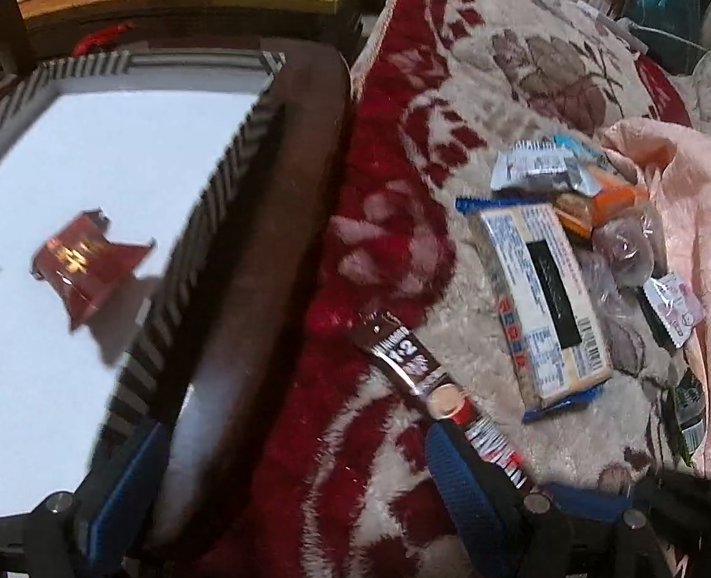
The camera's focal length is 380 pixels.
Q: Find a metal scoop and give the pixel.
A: Not in the image
Q: At which pixel can you see a red snack packet, and how far away, in m?
A: 87,265, 0.131 meters
